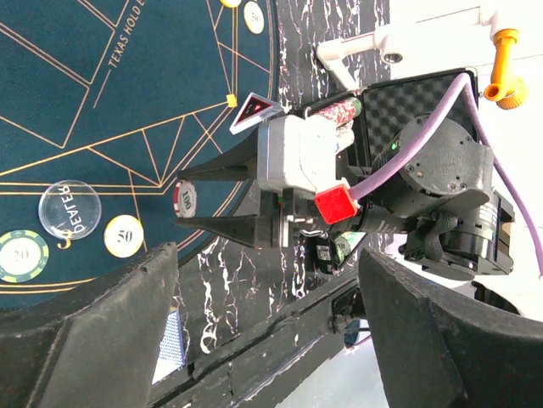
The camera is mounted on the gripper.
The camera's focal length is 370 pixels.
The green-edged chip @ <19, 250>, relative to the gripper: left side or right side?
Relative to my fingers, the green-edged chip @ <19, 250> is on my left.

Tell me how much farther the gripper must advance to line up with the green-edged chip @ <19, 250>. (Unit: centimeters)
The approach-axis offset between the TCP and the green-edged chip @ <19, 250> is 7.0 cm.

